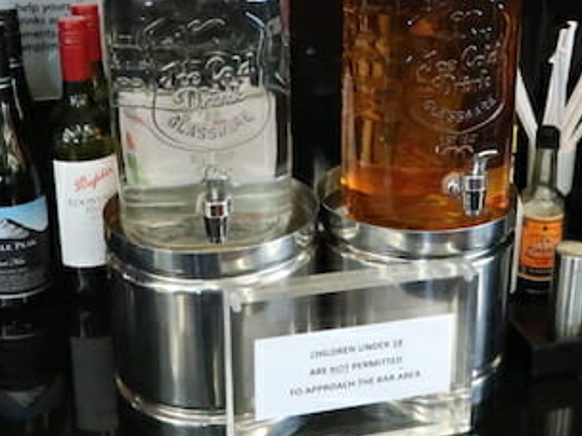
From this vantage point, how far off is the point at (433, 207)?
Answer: 1.141 m
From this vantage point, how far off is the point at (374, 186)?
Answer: 1.154 m
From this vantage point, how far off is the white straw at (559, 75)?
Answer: 1.335 m
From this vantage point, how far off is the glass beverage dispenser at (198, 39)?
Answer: 1.080 m
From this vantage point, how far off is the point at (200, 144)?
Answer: 1.082 m
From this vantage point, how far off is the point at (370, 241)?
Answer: 1.108 m
